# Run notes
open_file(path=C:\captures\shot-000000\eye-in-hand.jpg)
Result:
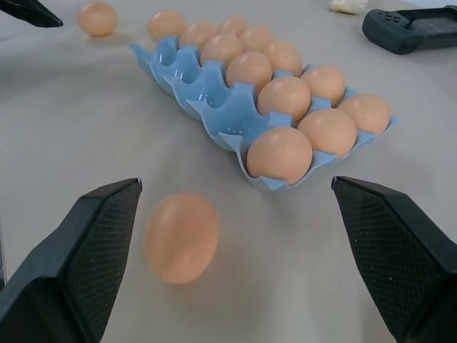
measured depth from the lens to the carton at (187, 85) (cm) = 25.2
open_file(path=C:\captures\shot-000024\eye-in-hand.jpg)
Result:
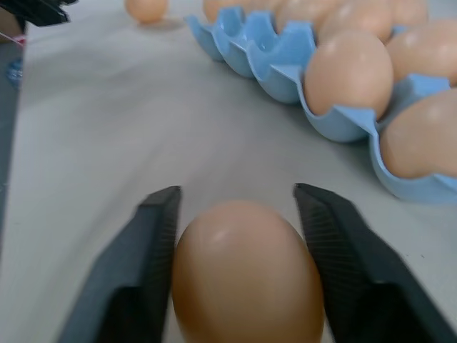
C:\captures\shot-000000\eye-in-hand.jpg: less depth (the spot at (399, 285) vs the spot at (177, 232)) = spot at (399, 285)
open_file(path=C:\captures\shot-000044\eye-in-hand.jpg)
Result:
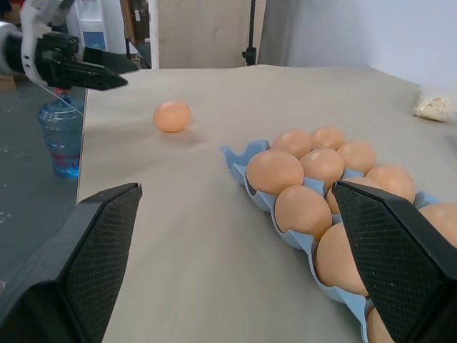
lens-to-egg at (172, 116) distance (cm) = 37.2
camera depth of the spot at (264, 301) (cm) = 18.5
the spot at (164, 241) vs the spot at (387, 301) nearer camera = spot at (387, 301)
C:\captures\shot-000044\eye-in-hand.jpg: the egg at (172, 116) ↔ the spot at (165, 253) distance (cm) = 21.0
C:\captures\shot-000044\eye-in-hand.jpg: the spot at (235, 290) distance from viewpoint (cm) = 19.0
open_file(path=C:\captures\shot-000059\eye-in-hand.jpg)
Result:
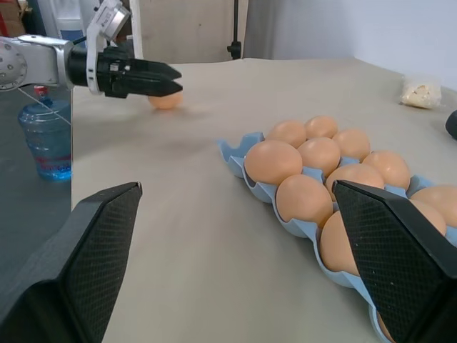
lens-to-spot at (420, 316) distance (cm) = 6.1
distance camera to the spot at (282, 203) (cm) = 20.8
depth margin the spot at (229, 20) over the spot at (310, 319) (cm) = 86.5
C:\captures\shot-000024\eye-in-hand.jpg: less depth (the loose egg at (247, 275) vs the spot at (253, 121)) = loose egg at (247, 275)
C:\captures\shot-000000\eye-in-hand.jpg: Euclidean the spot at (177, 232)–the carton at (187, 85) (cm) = 15.9
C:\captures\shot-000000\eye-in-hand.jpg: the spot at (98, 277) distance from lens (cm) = 6.7
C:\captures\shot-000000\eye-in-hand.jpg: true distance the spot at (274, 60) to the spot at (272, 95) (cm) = 5.9
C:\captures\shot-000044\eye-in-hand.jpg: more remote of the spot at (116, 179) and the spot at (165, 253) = spot at (116, 179)
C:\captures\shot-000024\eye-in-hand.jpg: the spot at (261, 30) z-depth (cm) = 21.3
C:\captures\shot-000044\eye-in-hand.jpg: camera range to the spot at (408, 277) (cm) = 6.4
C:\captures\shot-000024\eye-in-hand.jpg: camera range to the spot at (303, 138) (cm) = 16.2
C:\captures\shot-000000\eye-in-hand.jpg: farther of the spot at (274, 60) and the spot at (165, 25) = spot at (165, 25)
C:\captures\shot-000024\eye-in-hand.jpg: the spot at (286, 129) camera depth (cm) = 16.8
